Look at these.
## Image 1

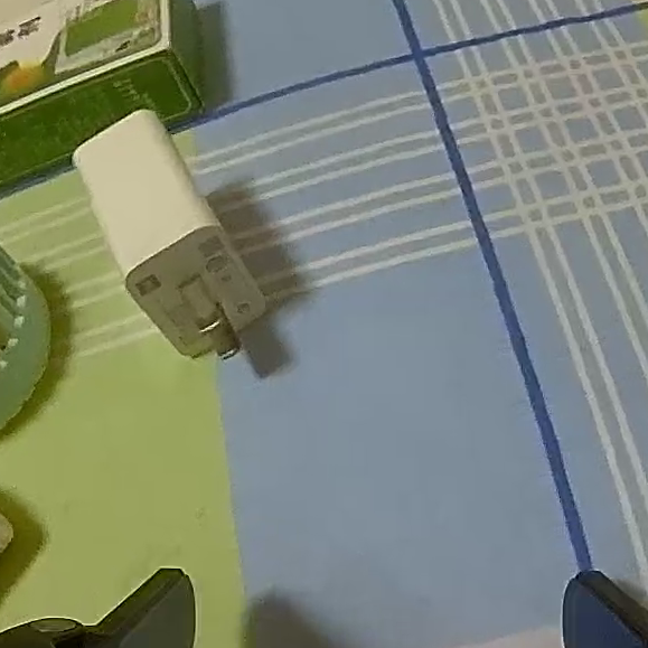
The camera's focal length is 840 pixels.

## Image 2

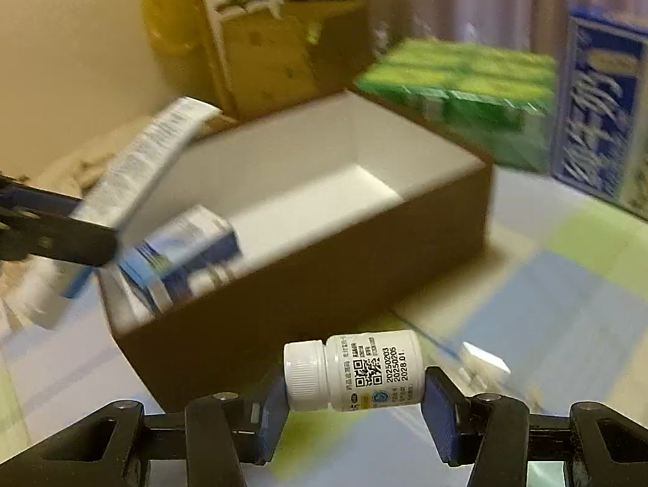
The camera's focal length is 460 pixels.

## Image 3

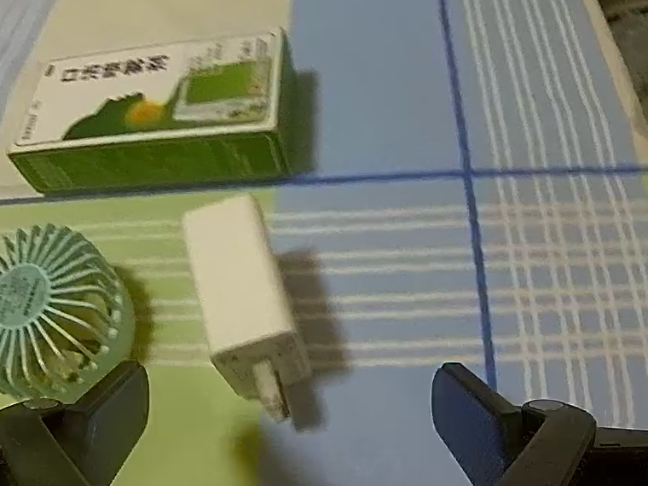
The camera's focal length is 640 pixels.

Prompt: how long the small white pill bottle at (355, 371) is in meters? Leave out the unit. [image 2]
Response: 0.041

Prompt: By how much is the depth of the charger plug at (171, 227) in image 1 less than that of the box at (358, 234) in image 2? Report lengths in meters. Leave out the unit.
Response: 0.152

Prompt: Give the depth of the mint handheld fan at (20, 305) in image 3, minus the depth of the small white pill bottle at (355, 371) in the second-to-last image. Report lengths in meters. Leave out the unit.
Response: 0.073

